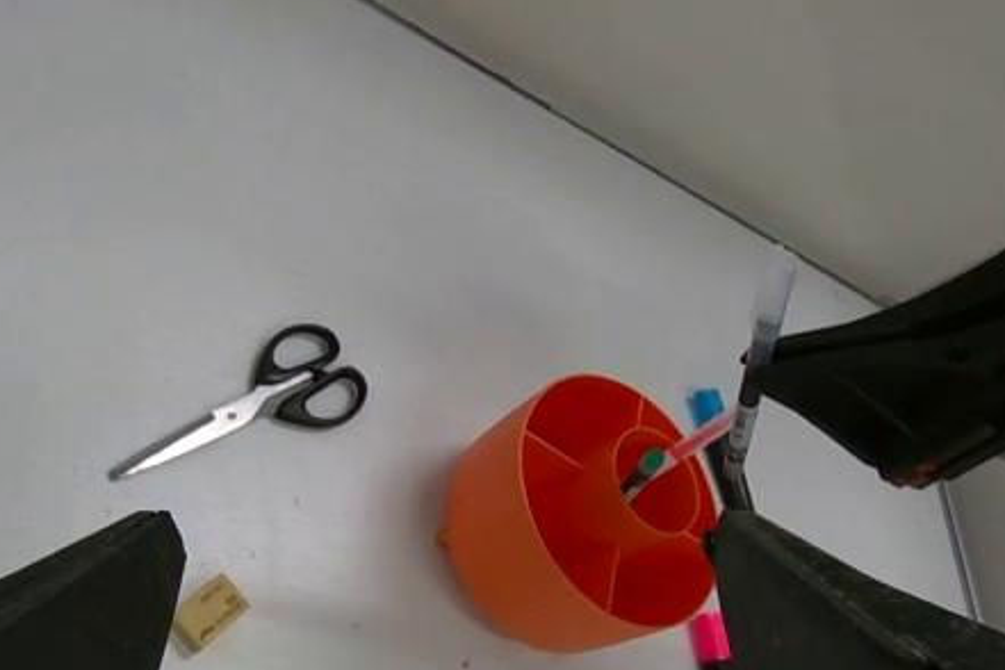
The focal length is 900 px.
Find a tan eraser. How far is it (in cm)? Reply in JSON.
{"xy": [217, 602], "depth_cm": 42.2}
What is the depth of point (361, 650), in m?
0.468
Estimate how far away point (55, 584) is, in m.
0.108
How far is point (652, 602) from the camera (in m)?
0.504
